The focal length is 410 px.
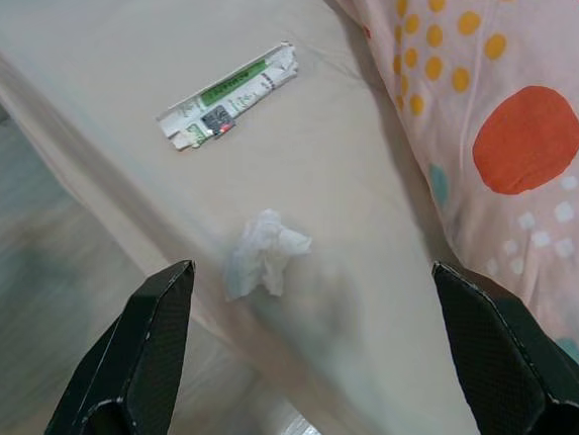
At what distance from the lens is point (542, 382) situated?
0.068 m

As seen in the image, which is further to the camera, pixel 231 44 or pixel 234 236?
pixel 231 44

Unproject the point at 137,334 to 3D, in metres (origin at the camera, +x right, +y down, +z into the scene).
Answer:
(-0.028, 0.021, 0.075)

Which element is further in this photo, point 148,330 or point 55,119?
point 55,119

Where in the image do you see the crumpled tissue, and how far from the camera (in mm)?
(264, 252), 317 mm

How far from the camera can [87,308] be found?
2.623ft

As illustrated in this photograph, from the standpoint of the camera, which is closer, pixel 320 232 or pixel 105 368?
pixel 105 368

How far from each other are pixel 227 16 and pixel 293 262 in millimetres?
286

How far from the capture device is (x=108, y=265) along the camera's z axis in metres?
0.822

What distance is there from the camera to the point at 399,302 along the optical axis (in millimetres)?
317

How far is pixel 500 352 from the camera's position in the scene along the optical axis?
0.079m

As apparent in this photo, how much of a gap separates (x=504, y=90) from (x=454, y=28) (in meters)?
0.061

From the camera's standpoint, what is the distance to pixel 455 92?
26.9 cm

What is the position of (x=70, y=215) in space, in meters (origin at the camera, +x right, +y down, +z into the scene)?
(-0.459, -0.003, 0.855)

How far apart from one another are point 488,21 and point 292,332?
247 millimetres

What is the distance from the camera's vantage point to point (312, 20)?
1.424 ft

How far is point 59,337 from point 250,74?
67.4 cm

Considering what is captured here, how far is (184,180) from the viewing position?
36.7 cm
